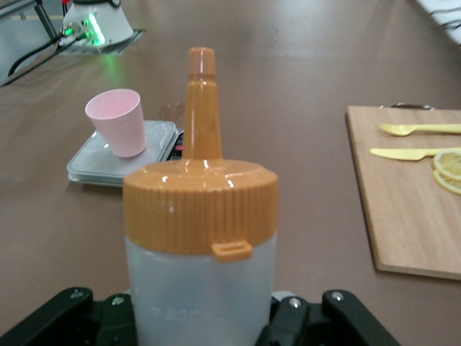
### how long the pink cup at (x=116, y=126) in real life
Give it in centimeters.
10.2 centimetres.

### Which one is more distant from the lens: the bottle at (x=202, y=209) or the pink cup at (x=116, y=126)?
The pink cup.

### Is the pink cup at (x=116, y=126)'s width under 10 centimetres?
Yes.

